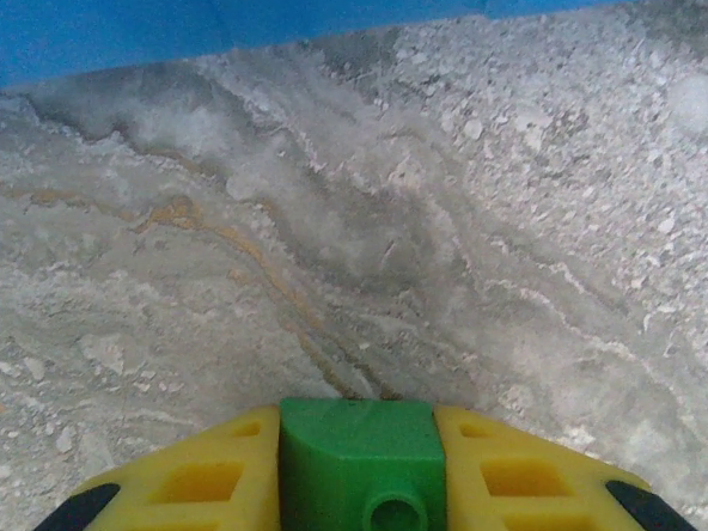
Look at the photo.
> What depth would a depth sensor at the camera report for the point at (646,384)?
Somewhere near 100 millimetres.
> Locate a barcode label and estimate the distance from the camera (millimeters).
There isn't a barcode label in this view.
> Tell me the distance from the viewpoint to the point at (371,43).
99 millimetres, roughly.
